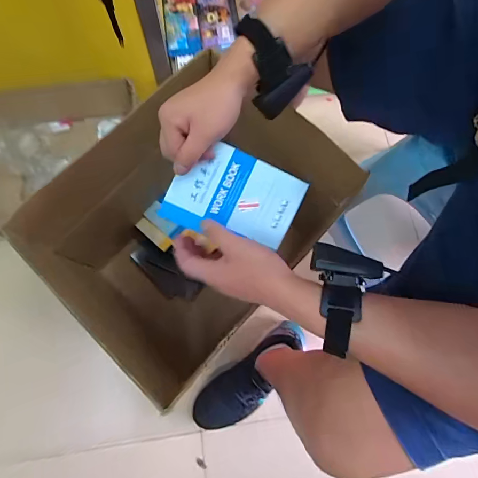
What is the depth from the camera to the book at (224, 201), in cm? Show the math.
Opposite edges: (173, 178), (286, 234)
Real size across the line of sight ≈ 14.1 cm
Size in the image = √((286 - 173)² + (234 - 178)²) = 126 px
Focal length ≈ 360 px
Depth = focal length × real size / size in the image = 360 × 14.1 / 126 = 40.3 cm
